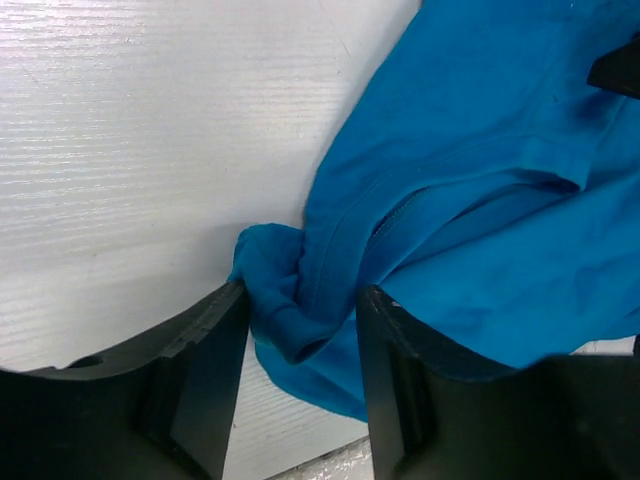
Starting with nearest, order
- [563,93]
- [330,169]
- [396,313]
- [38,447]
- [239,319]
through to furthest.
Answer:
[38,447] < [396,313] < [239,319] < [330,169] < [563,93]

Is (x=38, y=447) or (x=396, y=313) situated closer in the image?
(x=38, y=447)

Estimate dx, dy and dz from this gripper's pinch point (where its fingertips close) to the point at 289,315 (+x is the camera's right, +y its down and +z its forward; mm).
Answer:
(-4, 8, -10)

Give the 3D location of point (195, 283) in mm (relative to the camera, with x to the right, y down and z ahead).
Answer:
(-52, 16, 169)

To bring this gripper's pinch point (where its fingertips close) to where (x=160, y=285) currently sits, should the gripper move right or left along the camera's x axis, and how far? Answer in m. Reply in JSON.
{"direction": "left", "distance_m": 0.059}

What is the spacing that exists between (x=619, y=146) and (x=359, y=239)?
0.653 feet

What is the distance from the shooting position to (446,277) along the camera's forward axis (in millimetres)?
190

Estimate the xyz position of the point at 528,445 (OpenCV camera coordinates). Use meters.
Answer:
(0.020, 0.019, 0.036)

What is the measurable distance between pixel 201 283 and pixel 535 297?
193 millimetres

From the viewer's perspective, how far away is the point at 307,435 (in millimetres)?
215

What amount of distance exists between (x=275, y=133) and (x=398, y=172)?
0.058 metres

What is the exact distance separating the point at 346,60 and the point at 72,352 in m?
0.168

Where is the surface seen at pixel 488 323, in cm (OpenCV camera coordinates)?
(9.6, 4.3, 21.6)

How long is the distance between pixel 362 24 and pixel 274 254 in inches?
4.31

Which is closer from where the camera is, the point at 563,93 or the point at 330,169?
the point at 330,169

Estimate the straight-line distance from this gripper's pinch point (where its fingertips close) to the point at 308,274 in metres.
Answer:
0.013

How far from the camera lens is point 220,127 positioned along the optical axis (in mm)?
158

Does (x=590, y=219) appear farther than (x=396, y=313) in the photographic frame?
Yes

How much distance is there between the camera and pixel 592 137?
0.221 meters

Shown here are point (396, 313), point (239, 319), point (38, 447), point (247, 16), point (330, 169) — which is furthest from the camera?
point (330, 169)

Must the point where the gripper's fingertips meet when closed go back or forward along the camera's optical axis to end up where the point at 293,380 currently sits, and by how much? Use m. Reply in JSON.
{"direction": "forward", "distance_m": 0.034}

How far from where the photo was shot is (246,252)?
157 mm

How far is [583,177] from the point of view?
216 mm

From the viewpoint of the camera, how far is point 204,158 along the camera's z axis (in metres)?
0.158

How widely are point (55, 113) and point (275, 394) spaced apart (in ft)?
0.509

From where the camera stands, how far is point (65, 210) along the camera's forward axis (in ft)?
0.464

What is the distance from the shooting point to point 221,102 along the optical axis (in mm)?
156
